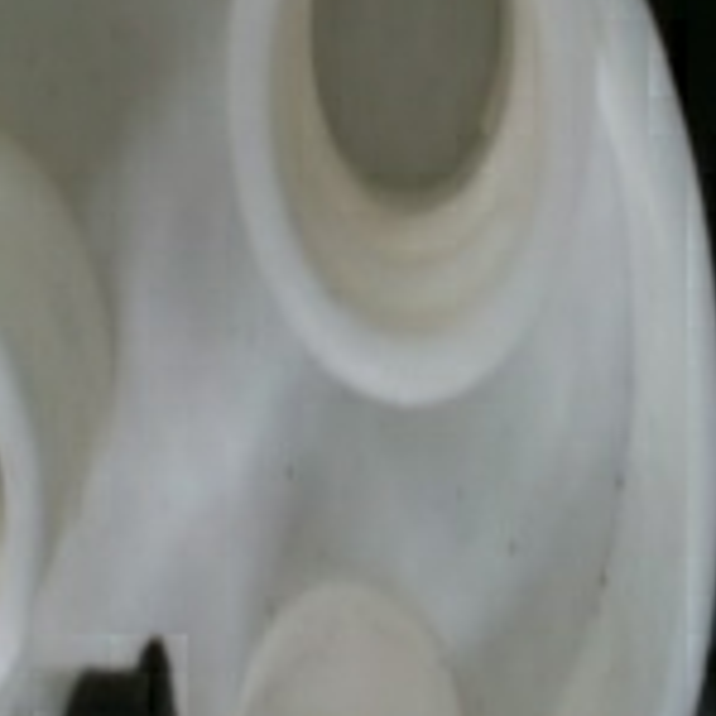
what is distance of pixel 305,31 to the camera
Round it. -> About 8 cm from the camera.
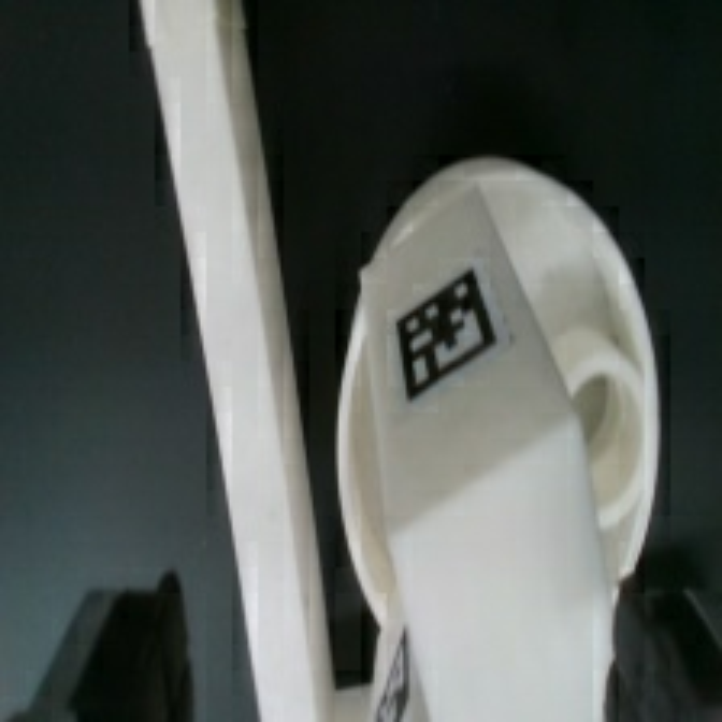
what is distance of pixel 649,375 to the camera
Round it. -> About 15 cm from the camera.
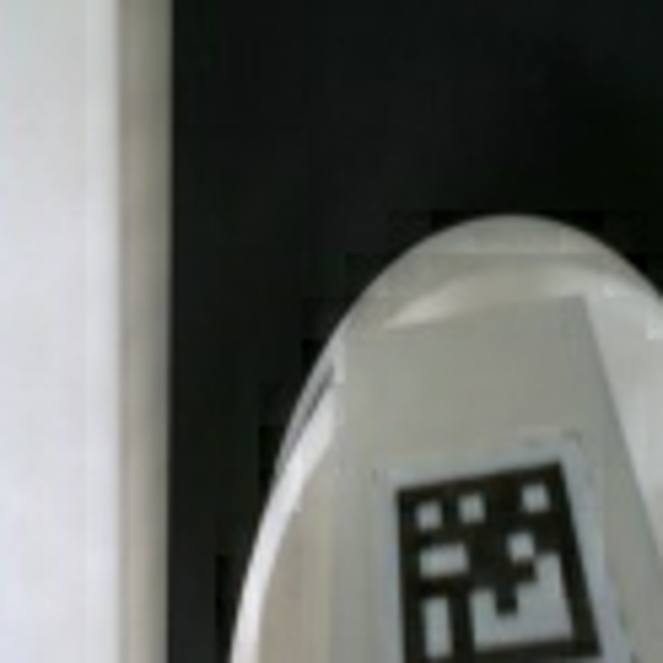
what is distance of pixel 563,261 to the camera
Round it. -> About 14 cm from the camera.
